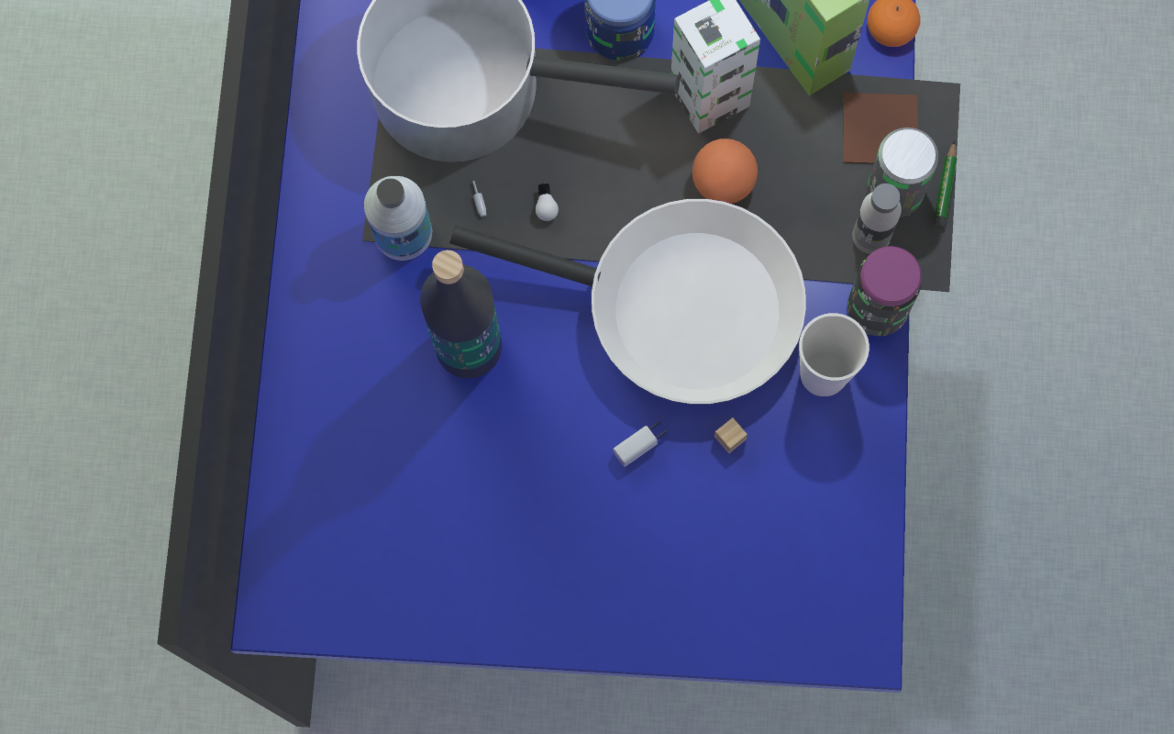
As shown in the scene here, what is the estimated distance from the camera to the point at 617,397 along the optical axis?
230.2 cm

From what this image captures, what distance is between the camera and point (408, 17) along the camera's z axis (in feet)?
7.89

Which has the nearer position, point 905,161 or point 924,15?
point 905,161

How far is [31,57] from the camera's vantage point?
10.977 feet

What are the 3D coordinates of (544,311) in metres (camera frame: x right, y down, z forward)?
(-0.049, -0.063, 2.330)

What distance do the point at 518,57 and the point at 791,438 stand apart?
554mm

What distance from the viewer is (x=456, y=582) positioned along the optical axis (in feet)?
7.38

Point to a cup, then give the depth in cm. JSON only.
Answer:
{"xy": [831, 353], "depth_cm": 230.5}

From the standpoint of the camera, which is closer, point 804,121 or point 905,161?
point 905,161

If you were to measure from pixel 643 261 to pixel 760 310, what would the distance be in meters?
0.14

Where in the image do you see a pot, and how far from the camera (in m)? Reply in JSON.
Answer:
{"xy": [466, 73], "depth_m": 2.401}

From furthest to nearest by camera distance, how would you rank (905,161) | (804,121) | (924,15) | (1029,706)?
(924,15)
(1029,706)
(804,121)
(905,161)

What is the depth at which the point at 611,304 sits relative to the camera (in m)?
2.31

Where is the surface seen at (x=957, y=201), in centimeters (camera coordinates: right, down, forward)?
(59.1, -26.4, 325.7)

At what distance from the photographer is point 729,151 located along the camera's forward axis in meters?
2.30

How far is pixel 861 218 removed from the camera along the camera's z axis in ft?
7.44

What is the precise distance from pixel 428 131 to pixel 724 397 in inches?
17.48

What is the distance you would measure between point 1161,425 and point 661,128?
46.20 inches

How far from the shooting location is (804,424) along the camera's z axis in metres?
2.29
